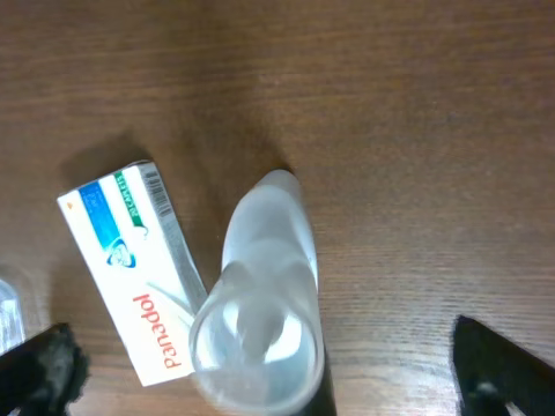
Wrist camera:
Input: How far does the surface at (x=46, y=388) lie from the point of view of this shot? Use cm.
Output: Close to 7.9 cm.
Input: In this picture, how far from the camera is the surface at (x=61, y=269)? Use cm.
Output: Estimated at 23.2 cm.
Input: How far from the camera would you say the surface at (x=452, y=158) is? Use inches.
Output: Depth: 8.2 in.
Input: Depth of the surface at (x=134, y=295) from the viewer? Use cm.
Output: It's roughly 20.3 cm from the lens.
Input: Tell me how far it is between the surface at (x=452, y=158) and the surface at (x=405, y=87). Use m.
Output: Estimated: 0.046 m.
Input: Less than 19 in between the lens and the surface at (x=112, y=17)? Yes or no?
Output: Yes
